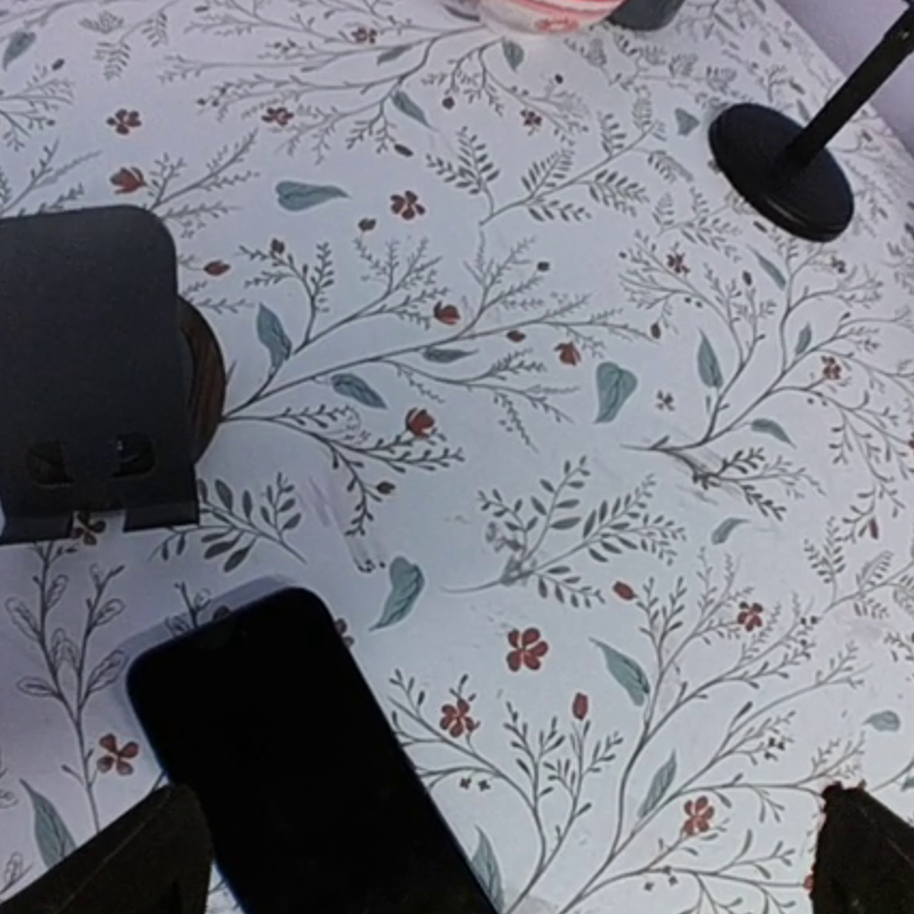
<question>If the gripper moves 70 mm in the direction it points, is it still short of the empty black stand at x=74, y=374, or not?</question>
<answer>Yes.</answer>
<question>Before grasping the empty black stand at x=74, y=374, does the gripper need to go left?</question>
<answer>Yes.</answer>
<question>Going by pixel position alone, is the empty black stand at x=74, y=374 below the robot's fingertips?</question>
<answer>No.</answer>
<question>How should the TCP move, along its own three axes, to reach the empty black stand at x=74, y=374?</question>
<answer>Left by 130 mm; up by 30 mm; forward by 122 mm.</answer>
